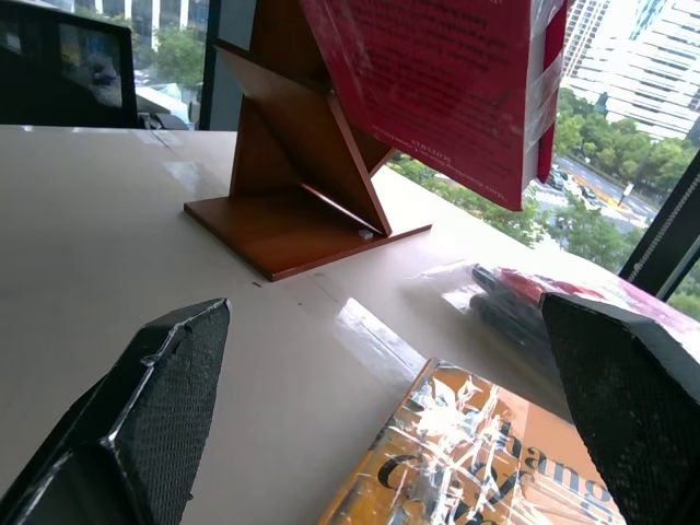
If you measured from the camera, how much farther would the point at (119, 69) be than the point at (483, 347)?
Around 46.5 cm deeper.
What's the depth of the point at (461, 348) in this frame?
Its depth is about 38.4 cm.
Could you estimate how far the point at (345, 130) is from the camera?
That's 34.4 cm.
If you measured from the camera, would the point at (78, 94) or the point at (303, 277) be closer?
Pretty sure it's the point at (303, 277).
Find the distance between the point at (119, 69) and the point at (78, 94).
I get 9.4 cm.
